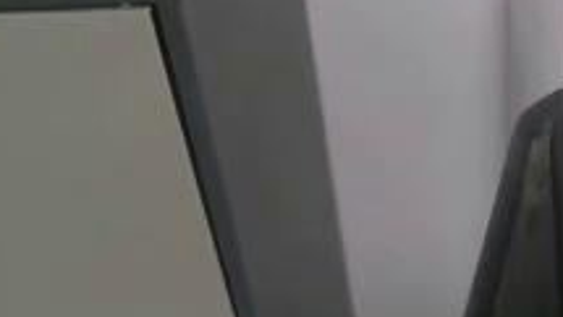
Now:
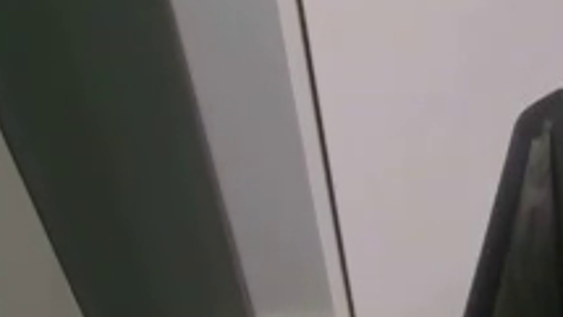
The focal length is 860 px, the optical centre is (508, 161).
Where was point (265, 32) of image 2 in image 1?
[417, 159]
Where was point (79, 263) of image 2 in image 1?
out of view
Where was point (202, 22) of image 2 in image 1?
[354, 149]
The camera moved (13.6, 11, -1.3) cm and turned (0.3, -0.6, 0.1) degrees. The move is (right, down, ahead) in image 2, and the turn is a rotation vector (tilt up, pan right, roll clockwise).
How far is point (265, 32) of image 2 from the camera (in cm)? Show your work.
Match in image 1: (417, 159)
Lens distortion: small
Corrected for the turn = (417, 159) rotated by (-0.3, 0.6, -0.1) degrees = (426, 164)
Shift in x = 426 - 265 = 161 px
Pixels from centre = 426 - 508 = -82 px
Depth = (focal length * move right - pixels from centre * move ahead) / shift = (860 * 13.6 - (-82) * (-1.3)) / 161 = (11696 - 106.6) / 161 = 11589.4 / 161 = 72.0 cm
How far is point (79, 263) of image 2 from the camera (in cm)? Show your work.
Match in image 1: out of view, so can't triangulate
Estimated depth ≈ 52.3 cm
